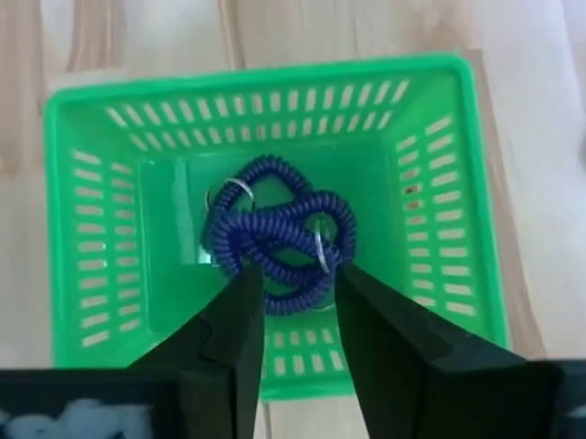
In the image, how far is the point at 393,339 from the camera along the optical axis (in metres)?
0.072

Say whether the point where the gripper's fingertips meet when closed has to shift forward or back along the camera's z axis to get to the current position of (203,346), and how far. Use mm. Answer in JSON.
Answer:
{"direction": "back", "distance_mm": 48}

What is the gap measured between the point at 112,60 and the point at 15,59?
0.050 meters

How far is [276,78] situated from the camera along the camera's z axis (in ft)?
0.458

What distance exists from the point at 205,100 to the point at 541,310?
0.585 ft

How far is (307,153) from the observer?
7.54 inches

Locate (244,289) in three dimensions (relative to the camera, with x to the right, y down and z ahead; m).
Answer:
(-0.011, 0.015, 0.086)

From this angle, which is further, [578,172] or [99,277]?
[578,172]

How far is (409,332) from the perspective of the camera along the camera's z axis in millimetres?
70

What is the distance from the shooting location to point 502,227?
0.194m

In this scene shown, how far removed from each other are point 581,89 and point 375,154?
107 mm

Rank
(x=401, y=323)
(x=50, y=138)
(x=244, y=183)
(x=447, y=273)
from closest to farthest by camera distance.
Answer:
(x=401, y=323) → (x=50, y=138) → (x=447, y=273) → (x=244, y=183)

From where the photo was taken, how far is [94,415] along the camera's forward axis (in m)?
0.034

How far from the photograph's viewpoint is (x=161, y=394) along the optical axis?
0.034 meters

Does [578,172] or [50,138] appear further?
[578,172]

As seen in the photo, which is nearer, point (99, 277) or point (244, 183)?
point (99, 277)

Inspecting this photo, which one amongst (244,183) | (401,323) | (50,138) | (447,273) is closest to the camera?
(401,323)

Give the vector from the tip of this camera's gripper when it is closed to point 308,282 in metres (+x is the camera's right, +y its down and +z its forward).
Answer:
(0.002, 0.009, 0.062)

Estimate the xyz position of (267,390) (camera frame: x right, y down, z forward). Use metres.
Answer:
(-0.009, 0.060, 0.138)

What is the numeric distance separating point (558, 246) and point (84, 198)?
0.211 meters

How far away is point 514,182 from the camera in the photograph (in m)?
0.196

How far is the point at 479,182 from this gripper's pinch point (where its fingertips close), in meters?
0.074

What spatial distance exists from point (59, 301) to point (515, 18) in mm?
239

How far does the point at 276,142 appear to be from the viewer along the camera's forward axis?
186 millimetres

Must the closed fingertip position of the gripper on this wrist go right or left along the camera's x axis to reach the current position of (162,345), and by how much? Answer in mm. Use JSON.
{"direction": "left", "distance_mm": 24}

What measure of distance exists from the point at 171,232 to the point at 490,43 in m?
0.182

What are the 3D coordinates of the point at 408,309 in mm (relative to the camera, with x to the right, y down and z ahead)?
(22, 18, 80)
